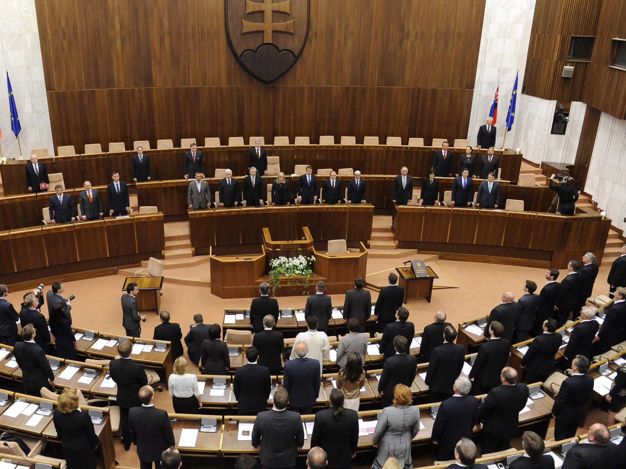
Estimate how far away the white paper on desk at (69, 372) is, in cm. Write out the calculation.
Endpoints: (73, 364), (61, 378)
Actual size ≈ 22.1 cm
Size in the image = √((73 - 61)² + (378 - 364)²) = 18 px
Focal length ≈ 520 px
Depth = focal length × actual size / size in the image = 520 × 22.1 / 18 = 638.4 cm
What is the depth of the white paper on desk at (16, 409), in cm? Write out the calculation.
Endpoints: (3, 414), (29, 404)
Actual size ≈ 28.4 cm
Size in the image = √((29 - 3)² + (414 - 404)²) = 28 px
Depth = focal length × actual size / size in the image = 520 × 28.4 / 28 = 527.4 cm
